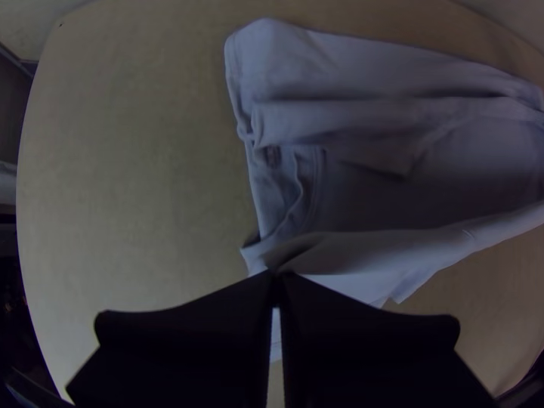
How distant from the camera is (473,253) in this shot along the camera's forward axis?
0.798 feet

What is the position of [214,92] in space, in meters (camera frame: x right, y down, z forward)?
(-0.058, -0.111, 0.239)

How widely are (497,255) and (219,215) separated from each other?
35.7 centimetres

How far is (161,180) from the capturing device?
0.228m

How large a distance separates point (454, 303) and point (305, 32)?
351 millimetres

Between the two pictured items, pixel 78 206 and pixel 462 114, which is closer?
pixel 78 206

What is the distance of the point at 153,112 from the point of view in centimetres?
23.2

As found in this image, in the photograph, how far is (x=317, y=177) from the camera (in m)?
0.226

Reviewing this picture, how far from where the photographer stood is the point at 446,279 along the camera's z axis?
238mm

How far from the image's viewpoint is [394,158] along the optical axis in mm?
232

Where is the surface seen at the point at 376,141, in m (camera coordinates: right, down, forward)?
(0.100, -0.060, 0.232)

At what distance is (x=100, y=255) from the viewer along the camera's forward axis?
0.216m

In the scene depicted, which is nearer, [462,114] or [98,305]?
[98,305]

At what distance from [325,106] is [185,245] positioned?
0.179 metres

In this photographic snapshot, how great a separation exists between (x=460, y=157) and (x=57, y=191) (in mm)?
464

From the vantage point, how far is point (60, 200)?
0.217 meters

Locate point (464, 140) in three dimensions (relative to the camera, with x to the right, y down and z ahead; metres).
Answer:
(0.237, -0.080, 0.252)

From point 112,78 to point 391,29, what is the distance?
1.192 feet

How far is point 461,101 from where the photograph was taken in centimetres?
25.1

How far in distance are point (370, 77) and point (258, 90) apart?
0.409 feet

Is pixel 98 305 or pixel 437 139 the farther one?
pixel 437 139
